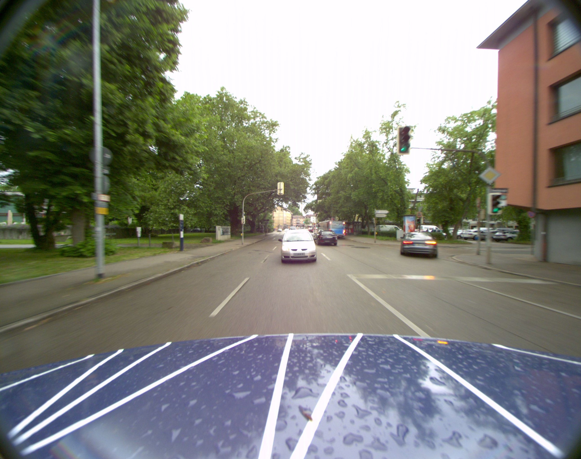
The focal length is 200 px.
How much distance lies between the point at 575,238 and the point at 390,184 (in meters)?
23.4

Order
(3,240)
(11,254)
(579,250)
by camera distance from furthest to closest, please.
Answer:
(3,240) > (11,254) > (579,250)

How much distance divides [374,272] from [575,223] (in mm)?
8740

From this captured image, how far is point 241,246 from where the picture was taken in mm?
20606

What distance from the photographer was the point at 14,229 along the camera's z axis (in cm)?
2511

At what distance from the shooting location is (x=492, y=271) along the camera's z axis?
337 inches

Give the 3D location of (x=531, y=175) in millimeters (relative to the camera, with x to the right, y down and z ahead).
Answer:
(11198, -2605, 9520)

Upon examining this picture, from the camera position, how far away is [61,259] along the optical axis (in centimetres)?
942

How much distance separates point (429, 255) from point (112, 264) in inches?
600

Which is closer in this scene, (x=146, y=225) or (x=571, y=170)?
(x=571, y=170)

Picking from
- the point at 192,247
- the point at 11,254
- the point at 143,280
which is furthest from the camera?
the point at 192,247

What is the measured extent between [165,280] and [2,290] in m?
3.72

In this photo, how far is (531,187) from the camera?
9.48 metres

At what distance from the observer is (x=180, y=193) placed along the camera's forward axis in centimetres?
2560

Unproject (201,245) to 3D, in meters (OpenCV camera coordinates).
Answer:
(-8.75, 1.38, 19.79)

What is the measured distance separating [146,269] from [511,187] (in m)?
17.8

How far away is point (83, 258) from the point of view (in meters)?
9.37

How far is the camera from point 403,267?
900 cm

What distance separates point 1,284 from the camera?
19.0ft

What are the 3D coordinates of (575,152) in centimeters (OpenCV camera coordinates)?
(1172, -326, 843)

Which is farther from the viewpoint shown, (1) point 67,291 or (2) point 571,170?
(2) point 571,170

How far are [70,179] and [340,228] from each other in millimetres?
27981
